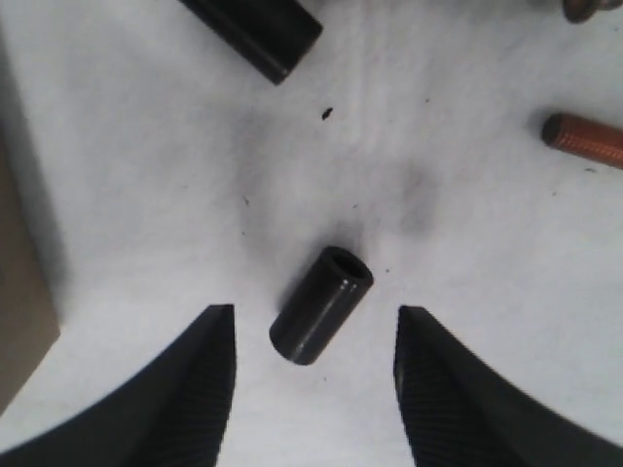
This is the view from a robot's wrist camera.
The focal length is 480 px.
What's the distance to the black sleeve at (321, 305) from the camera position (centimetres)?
14.3 centimetres from the camera.
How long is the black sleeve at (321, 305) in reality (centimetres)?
3.8 centimetres, roughly.
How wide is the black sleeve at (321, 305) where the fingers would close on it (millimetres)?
That'd be about 18 millimetres.
